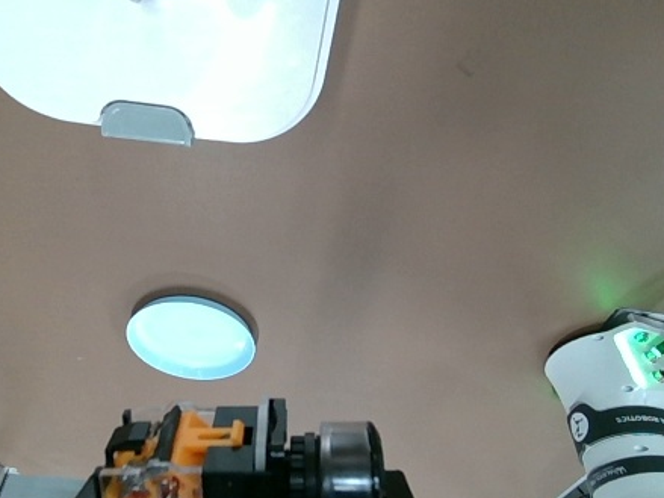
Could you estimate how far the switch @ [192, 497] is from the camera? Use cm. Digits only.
13

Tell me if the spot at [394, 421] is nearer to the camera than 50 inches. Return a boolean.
true

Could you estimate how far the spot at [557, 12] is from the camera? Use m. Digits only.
0.52

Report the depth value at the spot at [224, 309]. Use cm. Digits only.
80

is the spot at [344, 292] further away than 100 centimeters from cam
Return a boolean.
false

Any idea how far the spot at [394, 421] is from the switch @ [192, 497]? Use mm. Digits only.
939

